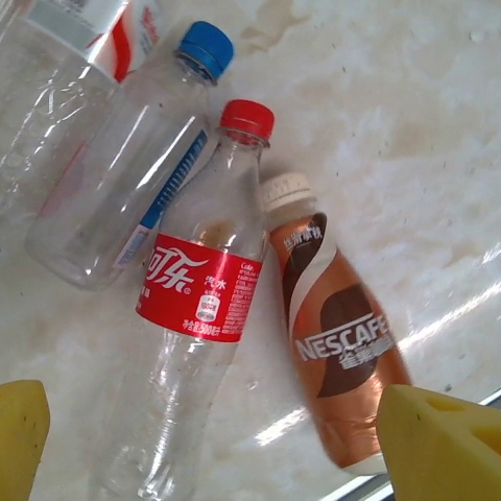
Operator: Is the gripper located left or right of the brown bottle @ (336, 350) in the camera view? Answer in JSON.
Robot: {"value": "left"}
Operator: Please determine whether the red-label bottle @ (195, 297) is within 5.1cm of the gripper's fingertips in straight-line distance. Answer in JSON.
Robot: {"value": false}
